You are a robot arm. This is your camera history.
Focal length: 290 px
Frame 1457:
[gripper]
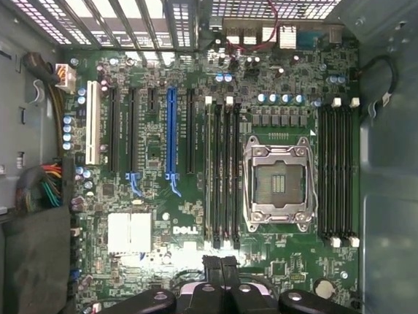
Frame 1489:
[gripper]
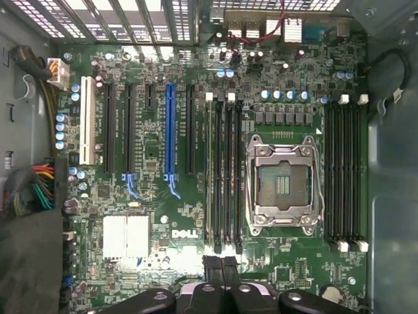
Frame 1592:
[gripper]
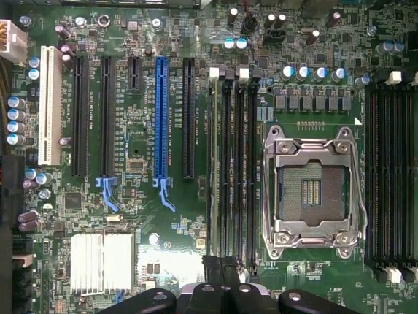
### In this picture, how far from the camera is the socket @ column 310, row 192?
Roughly 8.8 inches.

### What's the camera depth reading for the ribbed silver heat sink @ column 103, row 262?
Roughly 8.2 inches.

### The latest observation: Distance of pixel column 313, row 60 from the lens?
Roughly 9.0 inches.

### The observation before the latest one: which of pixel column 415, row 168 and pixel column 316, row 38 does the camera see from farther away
Pixel column 316, row 38.

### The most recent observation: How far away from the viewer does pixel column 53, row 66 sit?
Roughly 8.1 inches.

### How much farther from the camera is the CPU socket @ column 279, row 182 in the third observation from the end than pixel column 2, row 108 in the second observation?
3.6 inches.

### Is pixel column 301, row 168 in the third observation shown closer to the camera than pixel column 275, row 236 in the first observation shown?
Yep.

